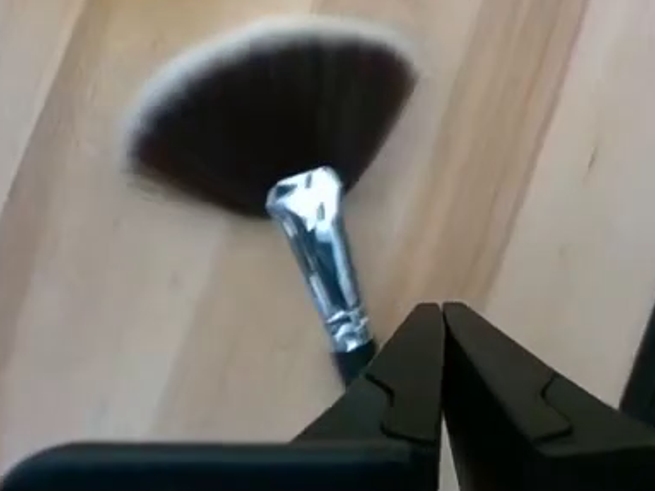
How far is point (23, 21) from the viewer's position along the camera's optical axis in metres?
0.13

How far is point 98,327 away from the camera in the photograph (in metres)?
0.14

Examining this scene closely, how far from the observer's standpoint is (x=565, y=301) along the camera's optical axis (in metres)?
0.17

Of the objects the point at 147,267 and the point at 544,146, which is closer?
the point at 147,267

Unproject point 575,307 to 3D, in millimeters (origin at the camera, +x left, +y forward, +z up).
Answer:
(-79, 168, -20)

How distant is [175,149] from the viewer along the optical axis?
0.439 ft

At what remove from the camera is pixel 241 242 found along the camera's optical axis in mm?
141

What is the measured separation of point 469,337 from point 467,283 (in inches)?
2.96

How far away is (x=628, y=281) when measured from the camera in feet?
0.56

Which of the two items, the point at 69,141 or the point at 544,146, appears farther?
the point at 544,146

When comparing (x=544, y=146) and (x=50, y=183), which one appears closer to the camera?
(x=50, y=183)

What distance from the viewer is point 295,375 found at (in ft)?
0.49

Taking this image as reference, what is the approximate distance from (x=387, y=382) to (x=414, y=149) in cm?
9.0

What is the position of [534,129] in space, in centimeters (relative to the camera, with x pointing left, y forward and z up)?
(-6.1, 15.7, 3.4)

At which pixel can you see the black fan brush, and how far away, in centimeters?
(276, 117), 13.8 centimeters

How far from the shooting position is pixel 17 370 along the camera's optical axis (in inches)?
5.32
